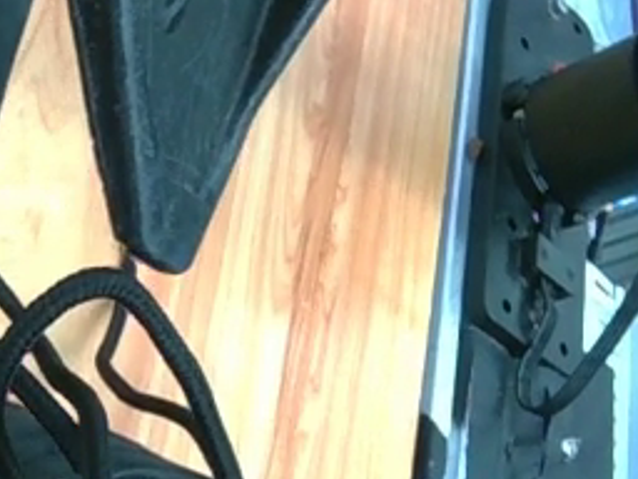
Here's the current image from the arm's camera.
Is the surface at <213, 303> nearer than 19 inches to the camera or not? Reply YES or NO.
YES
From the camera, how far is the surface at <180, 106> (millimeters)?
158 millimeters
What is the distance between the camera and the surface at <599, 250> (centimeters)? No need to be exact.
54 centimeters
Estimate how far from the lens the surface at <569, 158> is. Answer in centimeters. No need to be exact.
49 centimeters
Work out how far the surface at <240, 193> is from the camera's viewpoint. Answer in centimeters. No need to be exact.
37 centimeters
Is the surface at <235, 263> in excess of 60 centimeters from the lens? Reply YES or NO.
NO
